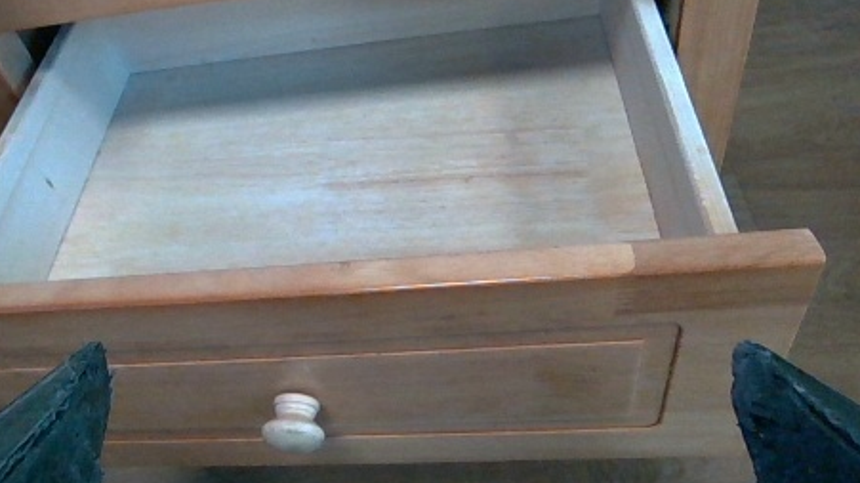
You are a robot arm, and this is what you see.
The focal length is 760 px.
From the hand camera's perspective, the knob is offset from the gripper centerline by 0.158 metres down.
From the hand's current position, the drawer at [422, 203] is to the right.
The estimated depth of the drawer at [422, 203] from the camera is 0.419 metres.
In this image, the knob sits on the gripper's left.
